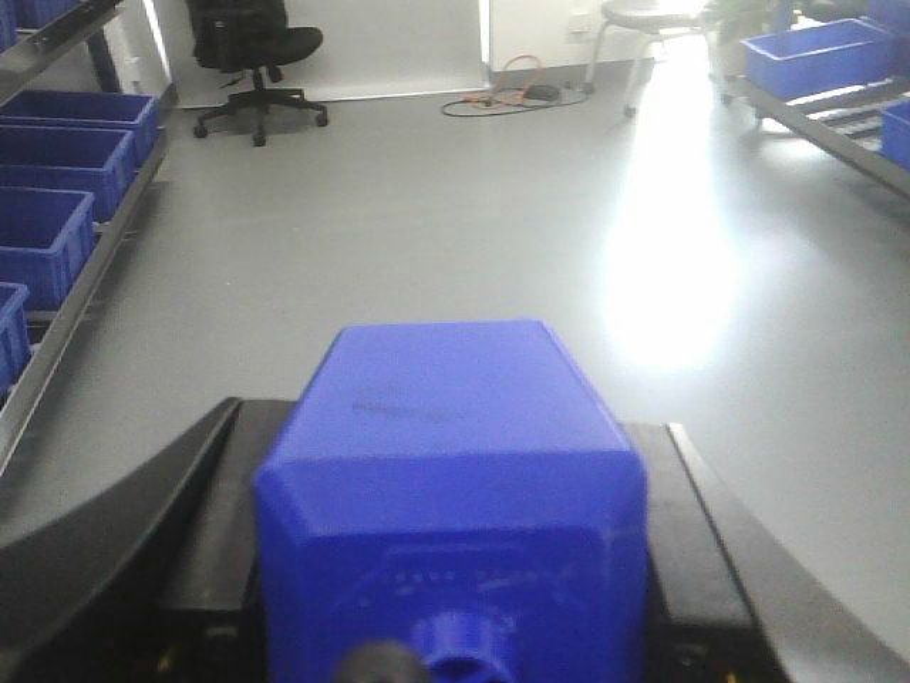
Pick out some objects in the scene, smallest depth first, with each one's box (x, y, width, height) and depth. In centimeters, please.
1. blue plastic bin: [0, 188, 95, 122]; 191.8 cm
2. blue plastic bin: [0, 125, 135, 96]; 230.6 cm
3. metal shelf rack: [739, 77, 171, 119]; 248.8 cm
4. blue plastic bin: [0, 91, 158, 74]; 260.8 cm
5. blue plastic bin: [742, 18, 155, 82]; 267.7 cm
6. black office chair: [188, 0, 140, 147]; 310.1 cm
7. orange cable: [462, 54, 81, 56]; 365.2 cm

